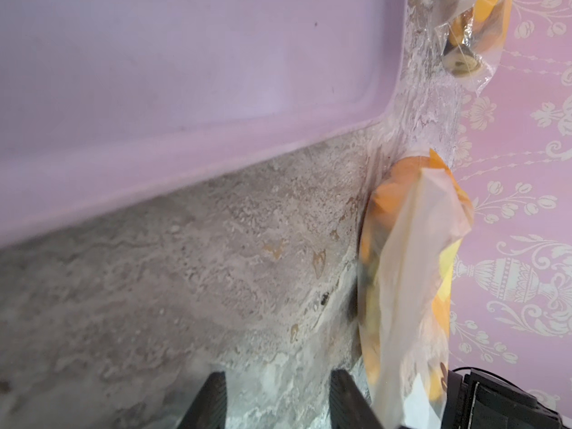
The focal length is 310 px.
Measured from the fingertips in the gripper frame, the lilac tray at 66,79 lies 1.5 inches left, 3.3 inches up and 0.1 inches back.
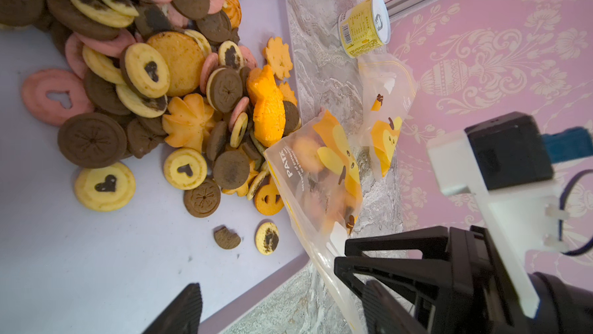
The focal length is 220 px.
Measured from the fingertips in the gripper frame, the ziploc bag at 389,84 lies 7.3 inches right, 1.2 inches up and 13.6 inches forward.
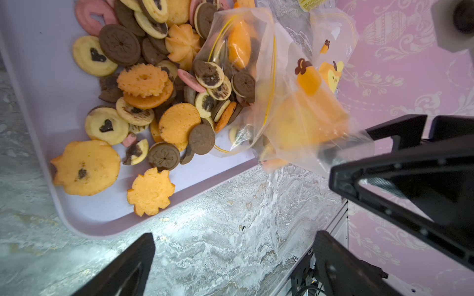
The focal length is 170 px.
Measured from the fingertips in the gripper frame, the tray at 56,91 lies 5.5 inches left, 2.5 inches up and 2.8 inches forward.
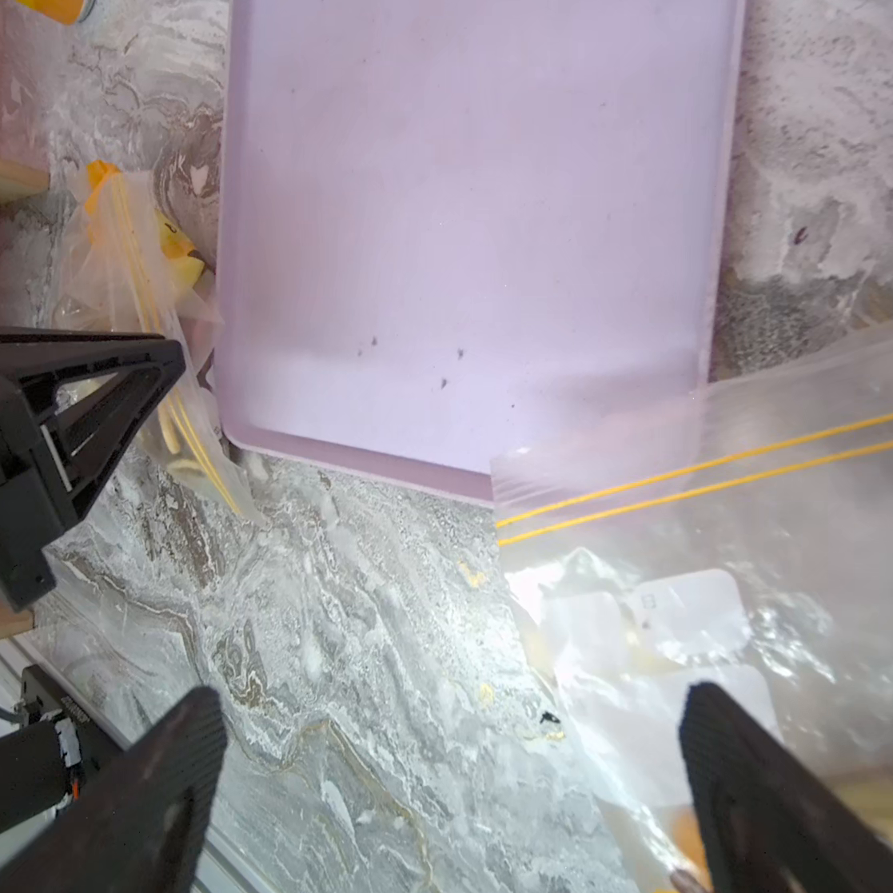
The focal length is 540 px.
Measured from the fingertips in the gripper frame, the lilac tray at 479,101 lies 0.5 inches right, 3.7 inches up and 7.7 inches forward.
